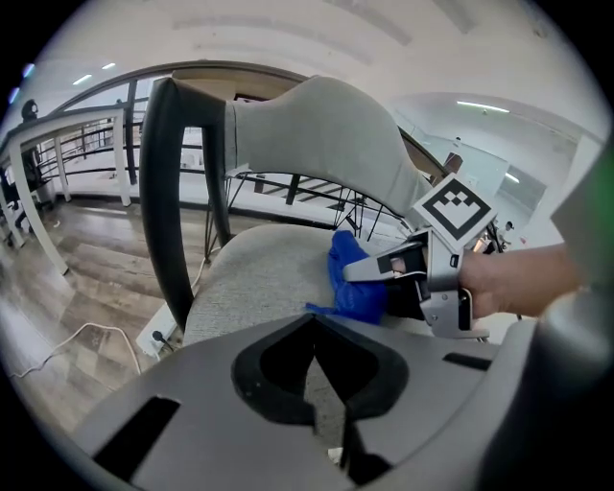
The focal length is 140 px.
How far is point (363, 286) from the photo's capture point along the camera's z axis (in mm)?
173

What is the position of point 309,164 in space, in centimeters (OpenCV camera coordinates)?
(-0.2, -19.2, 31.9)

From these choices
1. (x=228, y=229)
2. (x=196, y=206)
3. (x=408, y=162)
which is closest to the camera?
(x=228, y=229)

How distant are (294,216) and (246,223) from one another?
0.361 meters

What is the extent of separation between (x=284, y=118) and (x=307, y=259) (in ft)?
0.877

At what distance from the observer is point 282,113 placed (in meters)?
0.212

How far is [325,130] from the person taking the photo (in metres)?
0.279

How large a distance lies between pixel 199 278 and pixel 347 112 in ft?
2.610

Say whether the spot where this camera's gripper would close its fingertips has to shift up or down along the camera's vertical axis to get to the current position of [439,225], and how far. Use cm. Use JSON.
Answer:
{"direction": "up", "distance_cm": 7.1}

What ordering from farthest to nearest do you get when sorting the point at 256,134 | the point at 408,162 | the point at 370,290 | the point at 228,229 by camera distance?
the point at 408,162
the point at 228,229
the point at 256,134
the point at 370,290

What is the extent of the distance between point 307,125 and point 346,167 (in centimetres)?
14.5

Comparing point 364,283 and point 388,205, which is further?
point 388,205

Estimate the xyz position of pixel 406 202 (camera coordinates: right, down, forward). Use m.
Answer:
(0.257, -0.113, 0.338)

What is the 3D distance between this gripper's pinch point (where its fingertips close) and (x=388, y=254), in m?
0.096

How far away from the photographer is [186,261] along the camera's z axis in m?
0.580

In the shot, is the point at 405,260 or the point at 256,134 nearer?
the point at 405,260

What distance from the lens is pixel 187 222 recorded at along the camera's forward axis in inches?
30.25

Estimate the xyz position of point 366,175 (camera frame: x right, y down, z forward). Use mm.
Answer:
(152, -188, 352)

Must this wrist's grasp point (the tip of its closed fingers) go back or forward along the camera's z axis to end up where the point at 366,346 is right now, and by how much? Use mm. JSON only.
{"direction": "back", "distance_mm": 50}

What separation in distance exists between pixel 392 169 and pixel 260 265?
39.4cm

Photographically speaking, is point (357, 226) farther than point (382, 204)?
Yes

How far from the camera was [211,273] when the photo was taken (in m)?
0.158

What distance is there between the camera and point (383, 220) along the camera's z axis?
1484 millimetres

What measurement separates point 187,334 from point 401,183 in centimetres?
49.4

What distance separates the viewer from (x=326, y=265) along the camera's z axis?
0.232 metres

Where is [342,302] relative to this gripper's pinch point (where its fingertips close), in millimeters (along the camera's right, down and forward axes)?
(33, 19, 62)

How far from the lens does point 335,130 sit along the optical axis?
285mm
